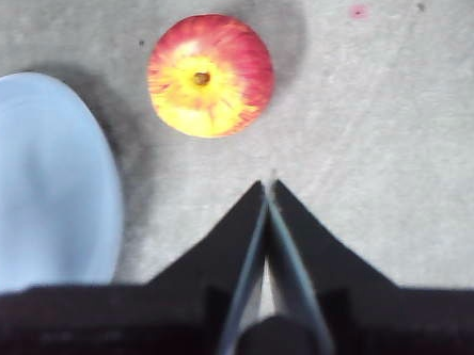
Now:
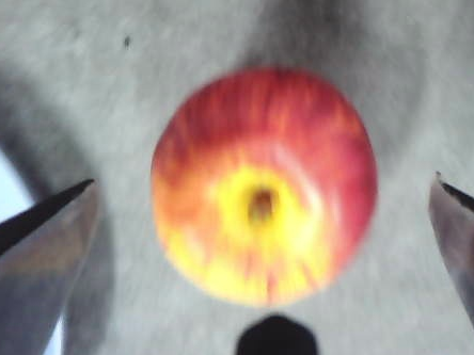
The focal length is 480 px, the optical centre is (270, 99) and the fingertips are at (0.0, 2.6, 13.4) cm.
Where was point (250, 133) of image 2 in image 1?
[187, 38]
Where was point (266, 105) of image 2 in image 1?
[192, 23]
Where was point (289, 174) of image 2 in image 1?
[210, 56]
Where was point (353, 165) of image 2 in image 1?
[243, 44]
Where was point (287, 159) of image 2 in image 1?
[207, 47]
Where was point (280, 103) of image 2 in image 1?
[199, 21]
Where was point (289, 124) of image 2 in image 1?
[204, 29]
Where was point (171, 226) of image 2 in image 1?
[155, 93]
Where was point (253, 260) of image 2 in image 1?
[199, 103]
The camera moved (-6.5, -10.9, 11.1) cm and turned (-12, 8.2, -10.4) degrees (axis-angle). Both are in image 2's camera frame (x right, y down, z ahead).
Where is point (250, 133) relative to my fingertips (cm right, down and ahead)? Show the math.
Match in image 1: (187, 38)
Lens distortion: small
With the camera's turn undone = (187, 38) rotated by (12, -8.2, 10.4) degrees = (131, -95)
Disparity in y = -95 - 133 = -228 px
Pixels from centre = -95 - 99 = -194 px
Depth = (focal length * move down - pixels from centre * move ahead) / disparity = (480 * (-10.9) - (-194) * 11.1) / (-228) = (-5232 - (-2153.4)) / (-228) = -3078.6 / (-228) = 13.5 cm
Right of the camera = (x - centre x) * depth / focal length = (250 - 270) * 13.5 / 480 = -0.6 cm
Down from the camera = (y - centre y) * depth / focal length = (133 - 99) * 13.5 / 480 = 1.0 cm
Offset = (right, down, depth) - fingertips = (-0.6, 1.0, 13.5) - (0.0, 2.6, 13.4) = (-0.6, -1.6, 0.1) cm
Would the fingertips close on that exact spot? maybe
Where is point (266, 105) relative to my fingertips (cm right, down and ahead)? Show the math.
Match in image 1: (192, 23)
Lens distortion: small
With the camera's turn undone = (192, 23) rotated by (12, -8.2, 10.4) degrees = (139, -110)
Disparity in y = -110 - 105 = -215 px
Pixels from centre = -110 - 99 = -209 px
Depth = (focal length * move down - pixels from centre * move ahead) / disparity = (480 * (-10.9) - (-209) * 11.1) / (-215) = (-5232 - (-2319.9)) / (-215) = -2912.1 / (-215) = 13.5 cm
Right of the camera = (x - centre x) * depth / focal length = (266 - 270) * 13.5 / 480 = -0.1 cm
Down from the camera = (y - centre y) * depth / focal length = (105 - 99) * 13.5 / 480 = 0.2 cm
Offset = (right, down, depth) - fingertips = (-0.1, 0.2, 13.5) - (0.0, 2.6, 13.4) = (-0.1, -2.4, 0.1) cm
Would the fingertips close on that exact spot? no
